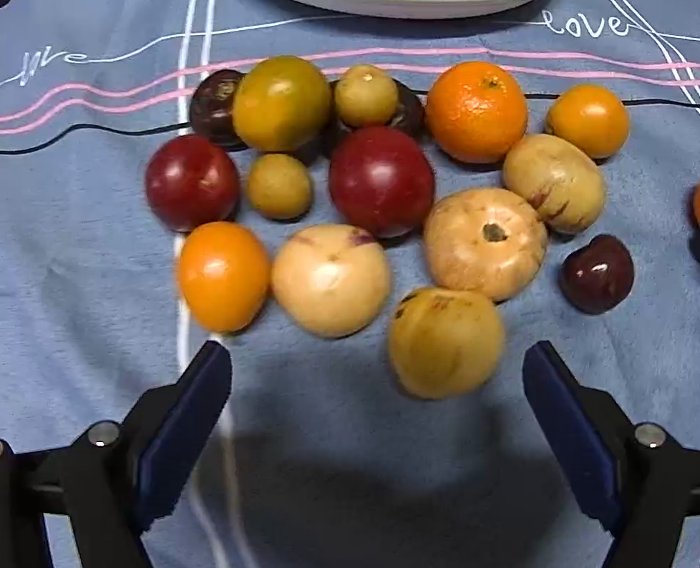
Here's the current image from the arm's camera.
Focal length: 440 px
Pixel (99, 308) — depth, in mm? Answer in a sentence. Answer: The z-distance from the camera to pixel (99, 308) is 163 millimeters.
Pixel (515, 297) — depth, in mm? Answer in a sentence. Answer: The z-distance from the camera to pixel (515, 297) is 167 millimeters.
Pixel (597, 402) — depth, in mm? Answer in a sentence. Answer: The z-distance from the camera to pixel (597, 402) is 83 millimeters.
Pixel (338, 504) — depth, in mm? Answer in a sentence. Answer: The z-distance from the camera to pixel (338, 504) is 138 millimeters.
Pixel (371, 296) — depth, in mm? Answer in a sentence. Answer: The z-distance from the camera to pixel (371, 296) is 148 millimeters.
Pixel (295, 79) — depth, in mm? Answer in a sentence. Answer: The z-distance from the camera to pixel (295, 79) is 152 millimeters.
